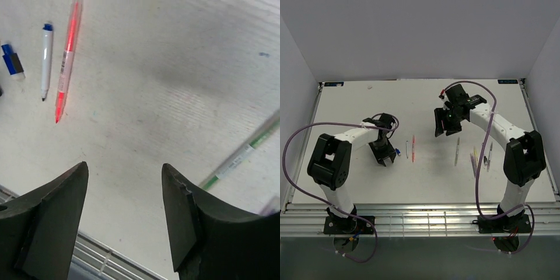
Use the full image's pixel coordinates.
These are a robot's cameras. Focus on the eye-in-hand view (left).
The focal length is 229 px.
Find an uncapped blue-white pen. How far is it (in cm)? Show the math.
Location: (46, 58)
Opposite edges: (45, 99), (48, 23)
Apparent size = √((48 − 45)² + (99 − 23)²) = 76 px
Actual size ≈ 8.5 cm
Depth = focal length × actual size / apparent size = 229 × 8.5 / 76 = 25.6 cm
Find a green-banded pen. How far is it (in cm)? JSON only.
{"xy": [250, 148], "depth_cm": 22.5}
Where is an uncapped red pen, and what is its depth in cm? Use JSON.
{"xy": [66, 61], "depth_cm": 25.0}
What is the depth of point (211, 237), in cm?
6.2
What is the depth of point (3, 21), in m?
0.255
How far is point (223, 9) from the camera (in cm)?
18.2
